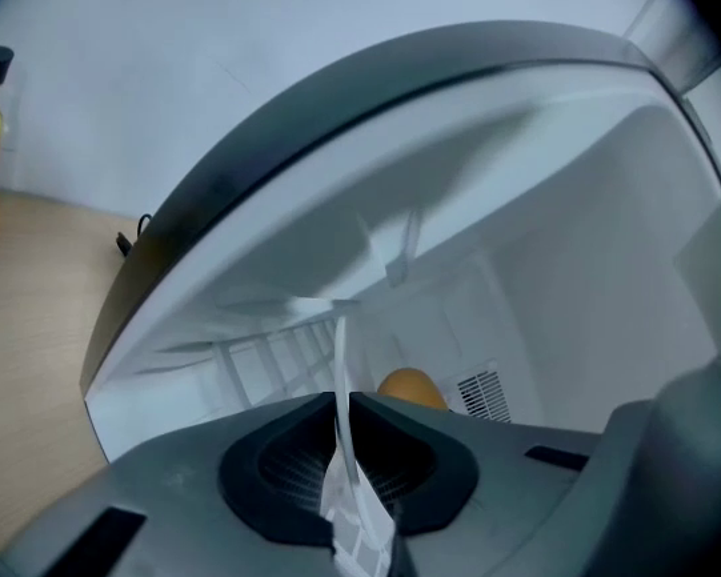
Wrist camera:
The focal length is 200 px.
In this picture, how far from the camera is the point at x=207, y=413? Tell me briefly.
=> 18.1cm from the camera.
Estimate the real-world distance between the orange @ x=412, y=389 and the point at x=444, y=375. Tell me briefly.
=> About 8.3cm, straight-line.
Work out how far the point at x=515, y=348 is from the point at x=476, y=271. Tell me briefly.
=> About 9.5cm.
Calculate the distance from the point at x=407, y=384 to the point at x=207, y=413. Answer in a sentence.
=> They're about 24.2cm apart.
